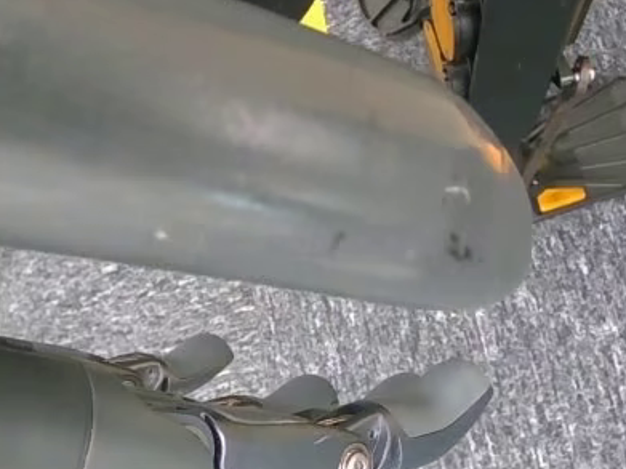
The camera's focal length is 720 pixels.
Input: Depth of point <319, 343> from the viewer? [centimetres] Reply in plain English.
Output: The distance between the lens and point <319, 343> is 86.5 centimetres.
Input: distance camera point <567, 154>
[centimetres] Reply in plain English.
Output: Point <567, 154> lies at roughly 69.0 centimetres from the camera.
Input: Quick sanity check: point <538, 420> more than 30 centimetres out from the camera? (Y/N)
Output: Y
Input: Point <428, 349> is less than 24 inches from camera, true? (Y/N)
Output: N
